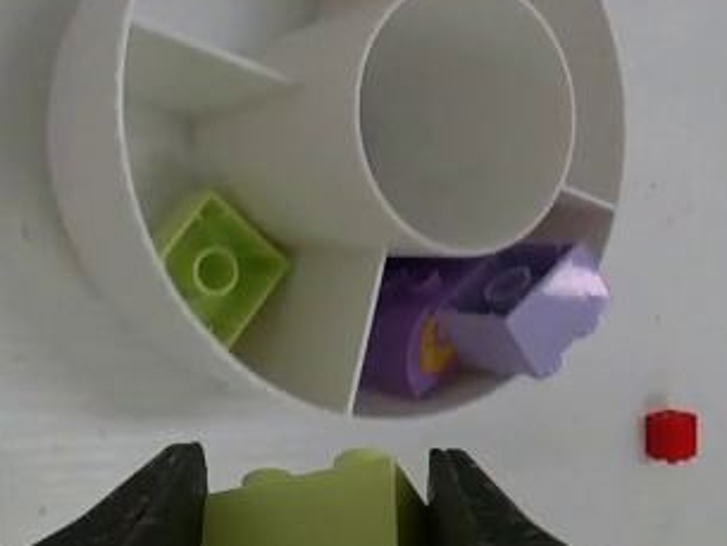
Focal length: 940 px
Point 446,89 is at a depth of 0.258 metres.
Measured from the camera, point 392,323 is 0.254 metres away.
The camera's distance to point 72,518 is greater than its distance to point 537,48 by 0.058 metres.
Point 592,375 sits 0.398 metres from the camera.
